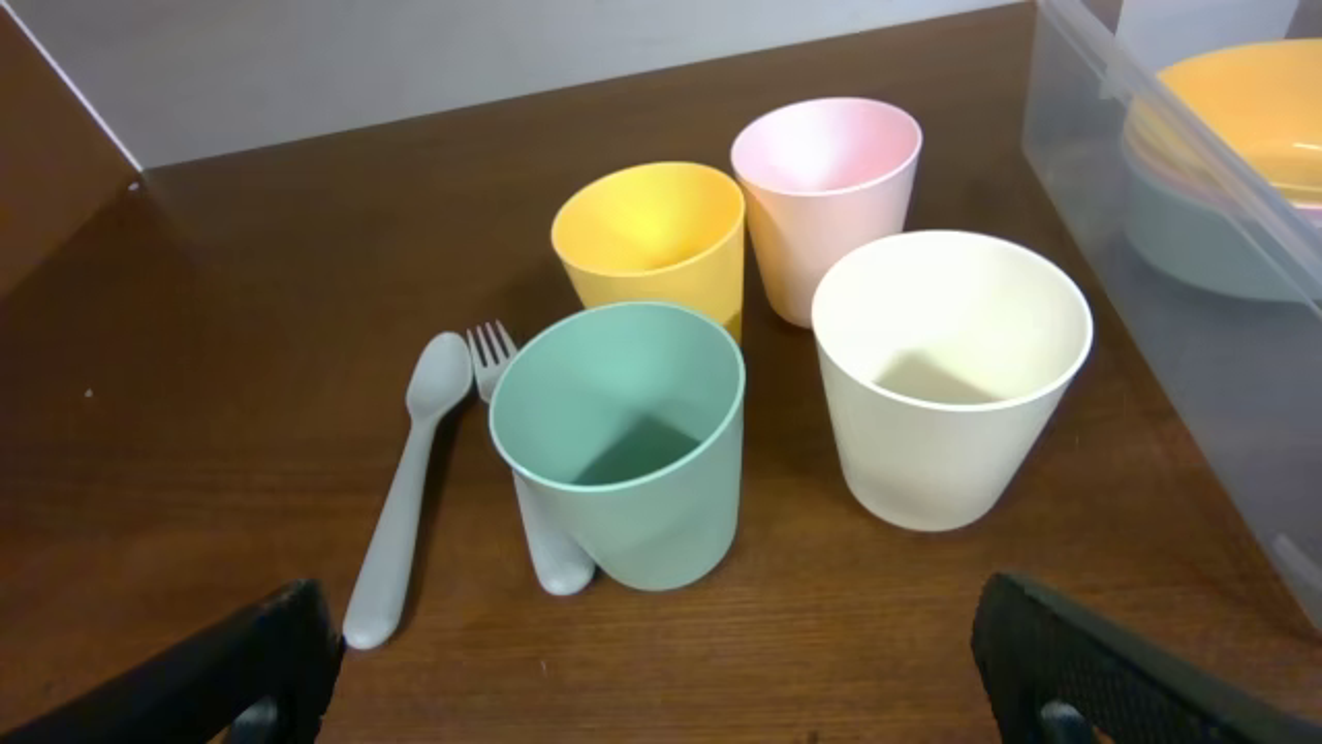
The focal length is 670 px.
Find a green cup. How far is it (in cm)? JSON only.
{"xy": [616, 404], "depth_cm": 25.1}
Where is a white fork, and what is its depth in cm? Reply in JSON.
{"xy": [562, 565], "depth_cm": 25.2}
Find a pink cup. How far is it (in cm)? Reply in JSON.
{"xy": [823, 156], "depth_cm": 31.0}
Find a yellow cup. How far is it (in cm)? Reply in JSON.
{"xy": [649, 224], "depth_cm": 29.9}
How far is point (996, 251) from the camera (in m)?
0.211
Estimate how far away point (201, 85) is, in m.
0.583
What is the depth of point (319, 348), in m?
0.384
